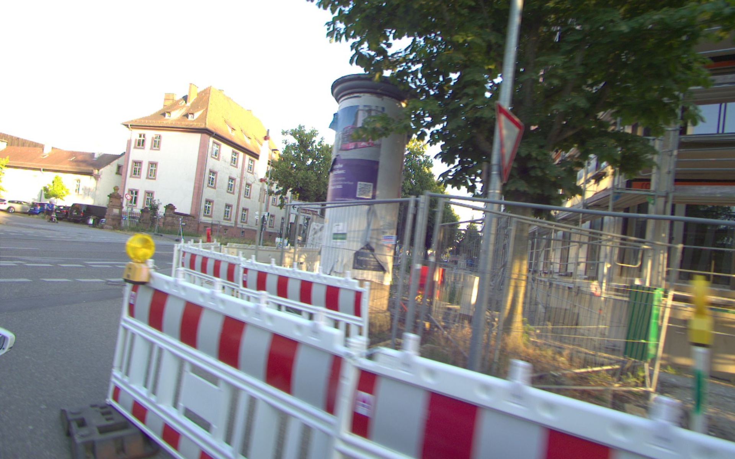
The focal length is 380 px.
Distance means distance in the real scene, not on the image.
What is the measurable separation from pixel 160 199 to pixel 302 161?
18.4 metres

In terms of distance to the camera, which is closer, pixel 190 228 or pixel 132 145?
pixel 190 228

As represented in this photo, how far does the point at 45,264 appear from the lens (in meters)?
9.16

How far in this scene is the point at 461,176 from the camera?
5965 millimetres

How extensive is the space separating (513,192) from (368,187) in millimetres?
2317

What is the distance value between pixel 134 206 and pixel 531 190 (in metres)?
48.9

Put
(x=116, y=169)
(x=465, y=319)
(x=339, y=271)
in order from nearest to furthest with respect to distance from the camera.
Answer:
(x=339, y=271) < (x=465, y=319) < (x=116, y=169)

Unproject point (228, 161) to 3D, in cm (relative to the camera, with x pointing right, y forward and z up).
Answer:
(-1738, 4665, 924)

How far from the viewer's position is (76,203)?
152 feet

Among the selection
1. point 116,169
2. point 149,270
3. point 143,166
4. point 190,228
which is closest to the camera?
point 149,270

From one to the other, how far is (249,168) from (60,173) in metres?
22.7

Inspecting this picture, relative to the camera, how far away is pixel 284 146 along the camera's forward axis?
131 feet

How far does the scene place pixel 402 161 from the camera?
6.82m

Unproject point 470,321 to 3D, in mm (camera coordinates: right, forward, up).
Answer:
(2181, 8131, -1692)

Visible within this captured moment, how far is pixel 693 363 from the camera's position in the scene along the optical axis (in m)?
7.71

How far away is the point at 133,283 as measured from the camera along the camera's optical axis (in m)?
8.57

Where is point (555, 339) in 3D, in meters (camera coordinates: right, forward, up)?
(4.71, 9.55, -2.42)

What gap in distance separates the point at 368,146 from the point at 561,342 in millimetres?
6656

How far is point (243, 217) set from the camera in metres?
51.3

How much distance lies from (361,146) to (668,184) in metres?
6.84

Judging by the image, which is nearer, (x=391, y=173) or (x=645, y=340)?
(x=645, y=340)

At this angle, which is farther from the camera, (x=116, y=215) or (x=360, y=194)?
(x=116, y=215)

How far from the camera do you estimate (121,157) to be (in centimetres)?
4837
